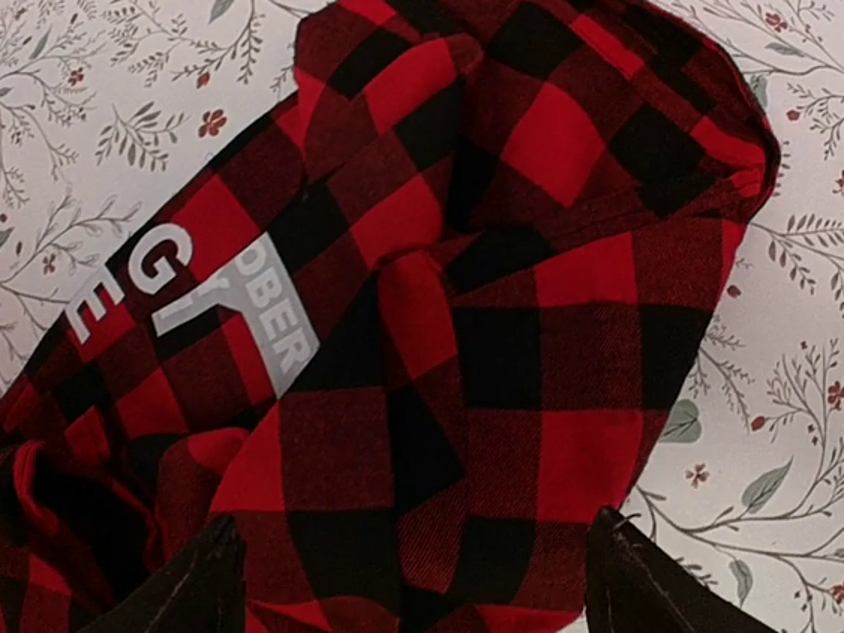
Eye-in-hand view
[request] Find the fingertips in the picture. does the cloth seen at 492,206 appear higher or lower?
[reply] higher
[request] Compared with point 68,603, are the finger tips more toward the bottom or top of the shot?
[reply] top
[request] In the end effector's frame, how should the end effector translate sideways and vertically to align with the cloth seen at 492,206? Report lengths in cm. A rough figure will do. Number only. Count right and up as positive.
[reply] +3, +3
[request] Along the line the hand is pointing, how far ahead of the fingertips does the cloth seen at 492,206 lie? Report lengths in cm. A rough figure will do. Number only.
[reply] 14
